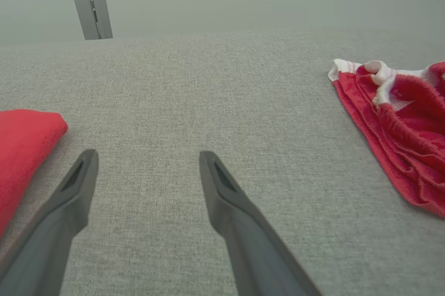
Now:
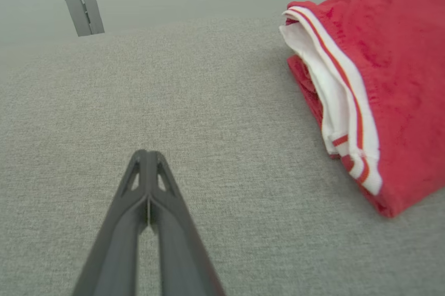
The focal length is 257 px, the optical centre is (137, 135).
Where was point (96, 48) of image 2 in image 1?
[101, 58]
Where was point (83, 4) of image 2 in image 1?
[91, 1]
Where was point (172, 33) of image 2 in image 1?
[187, 48]
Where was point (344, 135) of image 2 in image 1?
moved
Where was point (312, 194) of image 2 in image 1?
[356, 285]
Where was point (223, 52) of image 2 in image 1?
[245, 77]
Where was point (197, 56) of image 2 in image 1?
[215, 80]
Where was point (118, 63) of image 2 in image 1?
[125, 80]
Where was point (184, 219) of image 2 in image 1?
on the gripper
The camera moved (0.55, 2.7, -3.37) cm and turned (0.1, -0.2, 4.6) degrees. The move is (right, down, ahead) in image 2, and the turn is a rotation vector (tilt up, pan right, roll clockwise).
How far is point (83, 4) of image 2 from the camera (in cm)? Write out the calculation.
In image 1: (91, 1)
Lens distortion: small
Without the rotation = (91, 1) rotated by (-0.1, 0.2, -4.6) degrees = (81, 6)
Shift in x = 81 - 83 = -2 px, too small to triangulate
Estimated depth ~ 64.5 cm
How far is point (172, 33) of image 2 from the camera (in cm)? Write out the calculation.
In image 1: (187, 48)
Lens distortion: small
Without the rotation = (187, 48) rotated by (-0.1, 0.2, -4.6) degrees = (181, 45)
Shift in y = 45 - 33 = 12 px
Pixels from centre = 45 - 135 = -90 px
Depth = (focal length * move down - pixels from centre * move ahead) / shift = (257 * 2.7 - (-90) * (-3.37)) / 12 = (693.9 - 303.3) / 12 = 390.6 / 12 = 32.6 cm
